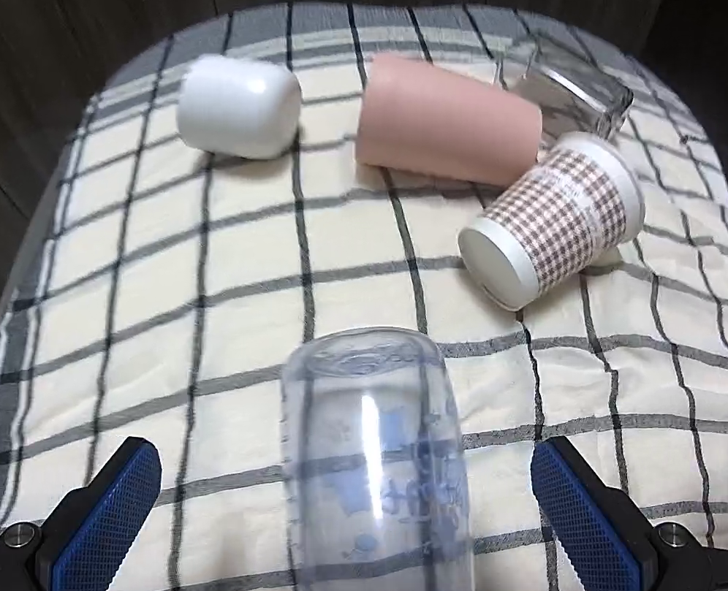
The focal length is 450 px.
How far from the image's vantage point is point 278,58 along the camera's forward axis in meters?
0.357

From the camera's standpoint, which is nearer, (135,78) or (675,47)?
(135,78)

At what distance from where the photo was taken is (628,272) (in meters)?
0.249

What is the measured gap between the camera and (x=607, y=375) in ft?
0.723

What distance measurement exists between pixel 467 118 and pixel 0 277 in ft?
2.903

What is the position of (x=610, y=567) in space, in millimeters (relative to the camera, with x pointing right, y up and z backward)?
(47, -50, -64)

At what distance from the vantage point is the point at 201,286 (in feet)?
0.802

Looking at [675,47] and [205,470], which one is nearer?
[205,470]

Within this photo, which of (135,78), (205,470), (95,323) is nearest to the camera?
(205,470)

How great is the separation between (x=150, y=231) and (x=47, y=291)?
0.271 ft

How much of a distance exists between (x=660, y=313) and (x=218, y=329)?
0.869 feet

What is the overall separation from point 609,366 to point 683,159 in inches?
9.16

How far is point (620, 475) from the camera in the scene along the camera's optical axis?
0.194 meters

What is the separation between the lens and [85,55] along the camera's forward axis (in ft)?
2.820

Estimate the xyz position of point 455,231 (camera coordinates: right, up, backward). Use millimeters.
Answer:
(55, 39, -266)

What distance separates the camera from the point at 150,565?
0.169 metres

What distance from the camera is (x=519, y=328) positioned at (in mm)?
232

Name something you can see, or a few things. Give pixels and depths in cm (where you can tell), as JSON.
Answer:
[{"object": "clear glass", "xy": [567, 92]}, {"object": "white cup", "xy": [238, 115], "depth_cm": 24.8}, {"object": "checked cloth", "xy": [220, 293], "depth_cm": 24.2}, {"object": "pink cup", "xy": [446, 128], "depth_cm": 23.6}, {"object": "houndstooth paper cup", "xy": [552, 223], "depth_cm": 20.3}]
